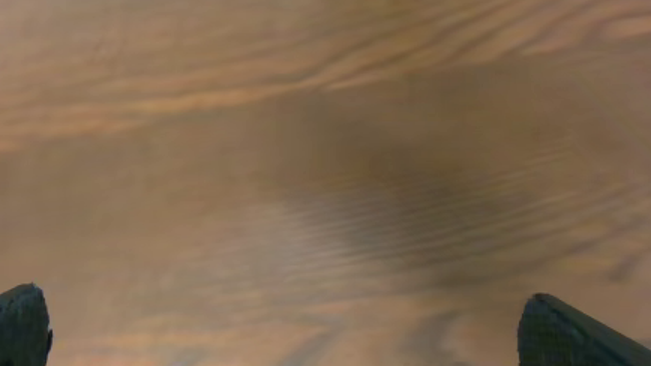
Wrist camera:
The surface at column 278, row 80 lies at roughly 391 millimeters from the camera.
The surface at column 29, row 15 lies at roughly 434 millimeters from the camera.
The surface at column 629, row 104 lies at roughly 373 millimeters from the camera.
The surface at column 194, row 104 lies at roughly 383 millimeters from the camera.
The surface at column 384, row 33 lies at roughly 407 millimeters from the camera.
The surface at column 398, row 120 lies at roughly 372 millimeters from the camera.
